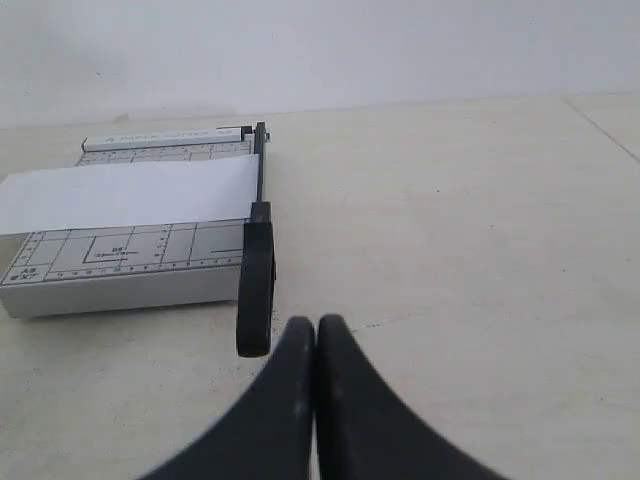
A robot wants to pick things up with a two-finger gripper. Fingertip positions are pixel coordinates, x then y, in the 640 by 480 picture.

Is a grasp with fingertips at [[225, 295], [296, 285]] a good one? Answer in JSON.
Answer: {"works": true}

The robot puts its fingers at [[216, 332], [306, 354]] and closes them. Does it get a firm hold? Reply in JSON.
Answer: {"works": true}

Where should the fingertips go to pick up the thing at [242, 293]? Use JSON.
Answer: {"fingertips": [[228, 307], [293, 301]]}

